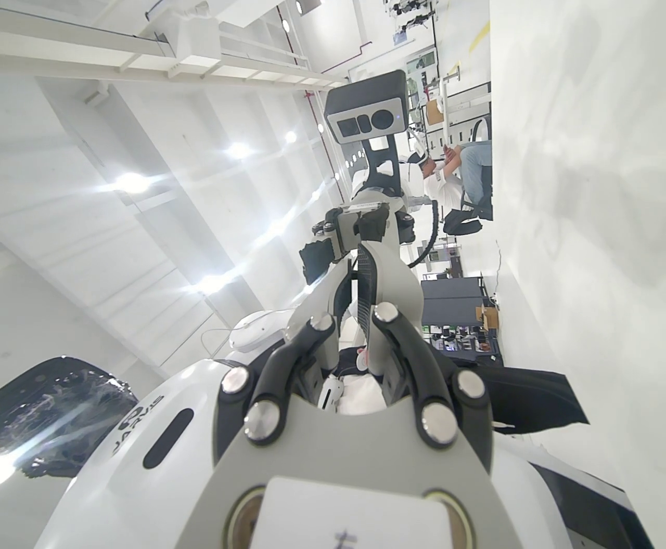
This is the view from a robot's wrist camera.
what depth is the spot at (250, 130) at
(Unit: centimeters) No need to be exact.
Estimated at 498 centimeters.
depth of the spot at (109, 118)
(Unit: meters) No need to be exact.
That's 3.48 meters.
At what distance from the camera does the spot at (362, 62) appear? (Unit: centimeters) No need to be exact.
Its depth is about 570 centimeters.
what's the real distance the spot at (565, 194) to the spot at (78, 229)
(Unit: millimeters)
The distance is about 4724 millimeters.
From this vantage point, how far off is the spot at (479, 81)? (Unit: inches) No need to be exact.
About 127 inches from the camera.
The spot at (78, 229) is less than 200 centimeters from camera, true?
No
